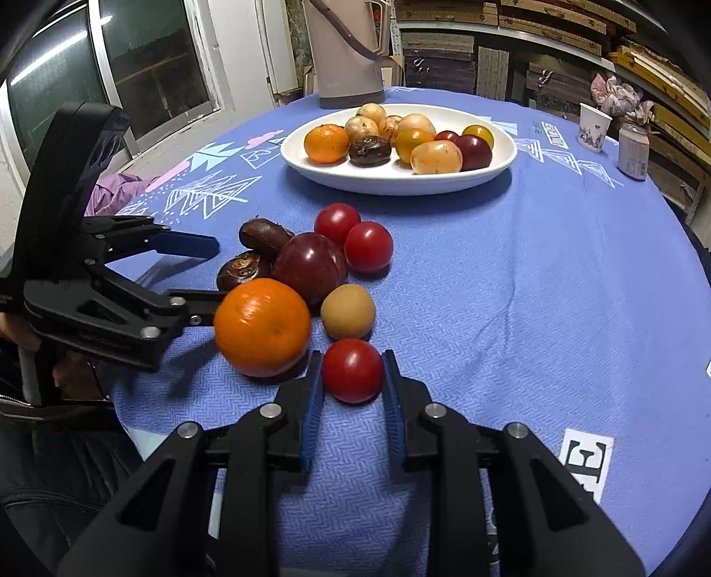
Please tell me the depth of point [270, 67] as seen from the camera. Measure in m.
Answer:
1.155 m
At what distance from the camera does point [400, 221] appear in m?
Answer:
0.200 m
How do point [199, 243] and point [402, 281] compare, which is closer to the camera?
Answer:
Point [402, 281]
From where this photo was taken, how far away is point [389, 373] in m?
Answer:
0.102 m
please estimate depth for point [222, 305]
Measure in m.
Answer:
0.117 m
